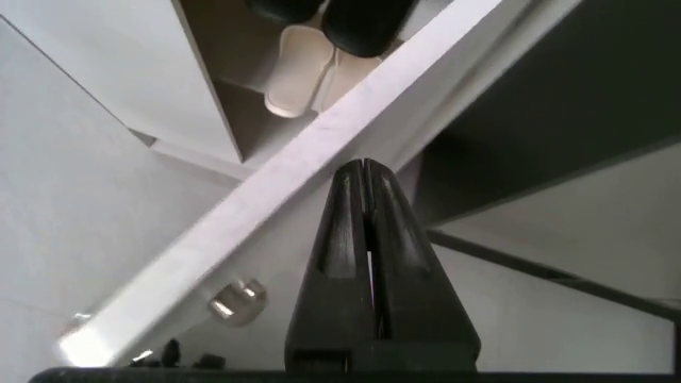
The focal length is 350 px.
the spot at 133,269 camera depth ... 84.0 cm
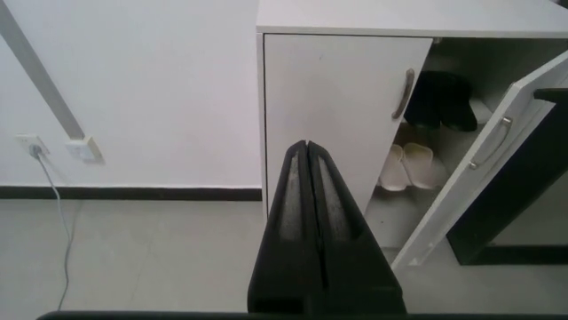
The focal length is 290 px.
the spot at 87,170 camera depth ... 102.4 cm
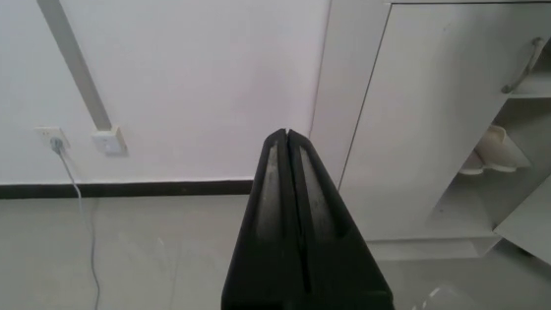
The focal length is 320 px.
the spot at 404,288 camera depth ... 96.8 cm
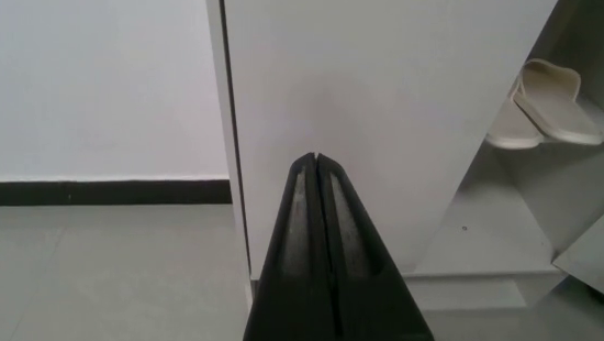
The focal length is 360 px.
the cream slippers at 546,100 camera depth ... 48.4 cm
